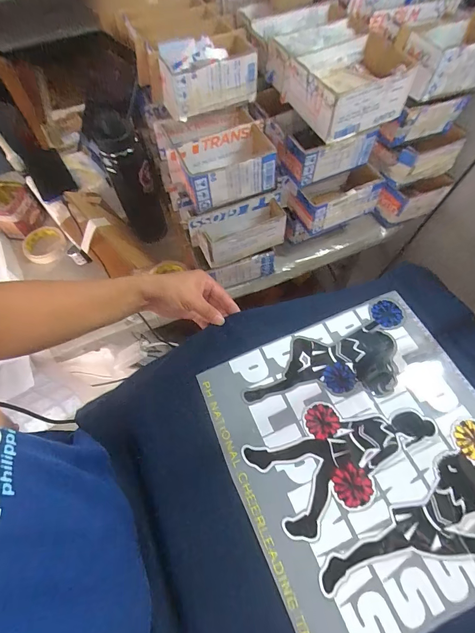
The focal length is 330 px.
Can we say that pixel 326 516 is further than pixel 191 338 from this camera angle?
No

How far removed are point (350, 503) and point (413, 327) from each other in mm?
266

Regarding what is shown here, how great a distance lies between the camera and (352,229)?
761 millimetres

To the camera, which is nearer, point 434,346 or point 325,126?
point 434,346

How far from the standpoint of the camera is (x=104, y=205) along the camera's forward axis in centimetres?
69.4

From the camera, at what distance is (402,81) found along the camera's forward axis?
1.693 ft

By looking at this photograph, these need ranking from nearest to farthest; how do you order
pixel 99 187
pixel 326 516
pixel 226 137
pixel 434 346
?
pixel 326 516
pixel 434 346
pixel 226 137
pixel 99 187

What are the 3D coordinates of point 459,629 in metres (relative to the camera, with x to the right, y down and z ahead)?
(0.226, 0.318, 0.335)

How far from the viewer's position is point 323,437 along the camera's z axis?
1.401 feet

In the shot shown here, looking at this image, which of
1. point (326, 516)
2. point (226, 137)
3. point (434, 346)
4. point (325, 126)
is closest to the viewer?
point (326, 516)

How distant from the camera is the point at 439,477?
39.9 cm

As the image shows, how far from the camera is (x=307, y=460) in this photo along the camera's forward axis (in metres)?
0.414

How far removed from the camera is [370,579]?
354mm

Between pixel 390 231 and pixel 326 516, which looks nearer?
pixel 326 516

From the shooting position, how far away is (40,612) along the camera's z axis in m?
0.198

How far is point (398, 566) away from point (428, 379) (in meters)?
0.227

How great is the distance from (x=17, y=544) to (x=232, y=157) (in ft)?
2.045

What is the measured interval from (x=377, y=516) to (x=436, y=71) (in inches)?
25.72

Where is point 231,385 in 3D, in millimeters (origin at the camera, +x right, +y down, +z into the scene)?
(-8, 97, 463)

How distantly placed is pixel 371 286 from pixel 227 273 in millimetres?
273

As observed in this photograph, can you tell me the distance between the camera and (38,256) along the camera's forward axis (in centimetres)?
76.5

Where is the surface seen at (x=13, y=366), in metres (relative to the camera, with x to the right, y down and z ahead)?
(-0.412, 0.092, 0.605)

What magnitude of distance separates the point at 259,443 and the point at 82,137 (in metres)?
0.817
